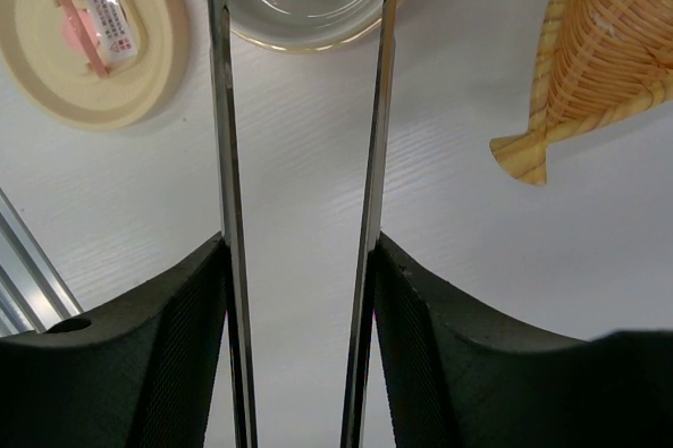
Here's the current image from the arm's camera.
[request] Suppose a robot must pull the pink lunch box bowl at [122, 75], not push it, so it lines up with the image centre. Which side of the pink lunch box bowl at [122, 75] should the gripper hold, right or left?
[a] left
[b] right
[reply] [b] right
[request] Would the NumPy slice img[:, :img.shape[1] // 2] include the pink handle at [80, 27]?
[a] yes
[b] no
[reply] [a] yes
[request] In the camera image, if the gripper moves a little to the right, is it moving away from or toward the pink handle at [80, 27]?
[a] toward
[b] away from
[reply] [b] away from
